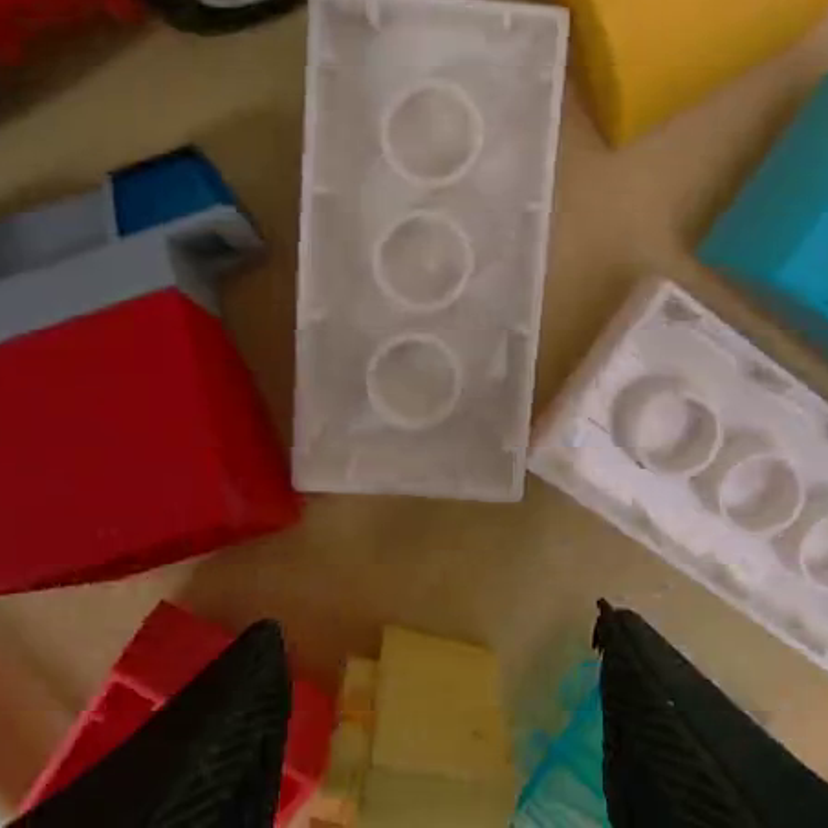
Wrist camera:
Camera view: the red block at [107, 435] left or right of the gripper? Left for the red block at [107, 435].
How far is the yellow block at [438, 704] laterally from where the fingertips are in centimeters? Estimate: 0.1 centimetres to the left.
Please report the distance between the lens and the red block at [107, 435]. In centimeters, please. Maybe 8.2 centimetres.
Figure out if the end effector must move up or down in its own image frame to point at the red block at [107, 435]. Up, as the camera sees it.
